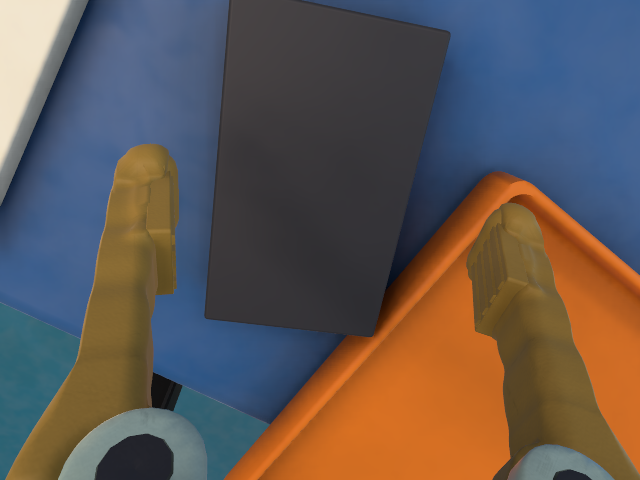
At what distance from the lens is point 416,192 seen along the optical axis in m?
0.216

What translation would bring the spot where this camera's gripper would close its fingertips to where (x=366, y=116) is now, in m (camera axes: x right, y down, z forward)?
(0.015, -0.043, 0.036)

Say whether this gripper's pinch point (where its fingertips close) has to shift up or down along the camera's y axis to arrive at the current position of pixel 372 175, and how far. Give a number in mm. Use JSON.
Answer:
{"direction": "up", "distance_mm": 19}

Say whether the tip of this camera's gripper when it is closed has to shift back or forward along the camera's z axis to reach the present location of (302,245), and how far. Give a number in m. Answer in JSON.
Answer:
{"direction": "forward", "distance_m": 0.056}

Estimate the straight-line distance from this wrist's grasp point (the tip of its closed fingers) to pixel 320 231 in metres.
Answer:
0.054

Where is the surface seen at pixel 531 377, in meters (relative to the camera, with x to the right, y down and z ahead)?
(0.045, 0.029, 0.084)

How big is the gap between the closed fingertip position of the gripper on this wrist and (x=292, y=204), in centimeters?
5.2

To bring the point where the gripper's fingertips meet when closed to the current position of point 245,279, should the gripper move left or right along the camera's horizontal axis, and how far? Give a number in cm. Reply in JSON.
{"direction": "left", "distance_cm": 4.1}

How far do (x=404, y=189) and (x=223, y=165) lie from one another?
0.083 meters

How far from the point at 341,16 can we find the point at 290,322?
142mm

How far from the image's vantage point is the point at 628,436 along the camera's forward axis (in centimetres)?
28.8

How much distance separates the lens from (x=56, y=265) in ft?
0.719

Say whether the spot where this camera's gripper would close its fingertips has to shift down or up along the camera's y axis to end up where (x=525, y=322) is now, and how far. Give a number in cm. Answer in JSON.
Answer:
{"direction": "down", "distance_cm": 3.0}

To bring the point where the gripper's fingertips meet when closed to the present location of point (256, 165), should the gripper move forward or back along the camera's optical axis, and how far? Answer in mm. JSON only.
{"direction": "forward", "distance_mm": 41}

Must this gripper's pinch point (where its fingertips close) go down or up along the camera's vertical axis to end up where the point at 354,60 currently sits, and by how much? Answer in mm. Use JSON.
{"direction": "up", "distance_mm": 64}

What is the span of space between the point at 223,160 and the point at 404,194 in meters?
0.084

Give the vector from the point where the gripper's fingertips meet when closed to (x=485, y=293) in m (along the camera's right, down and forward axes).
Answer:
(0.044, 0.026, -0.019)

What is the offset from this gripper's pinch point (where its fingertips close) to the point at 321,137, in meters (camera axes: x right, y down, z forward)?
(-0.004, -0.035, 0.038)

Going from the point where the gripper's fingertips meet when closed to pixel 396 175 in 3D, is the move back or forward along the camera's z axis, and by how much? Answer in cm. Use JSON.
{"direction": "forward", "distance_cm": 4.6}

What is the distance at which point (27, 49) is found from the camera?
0.168 m
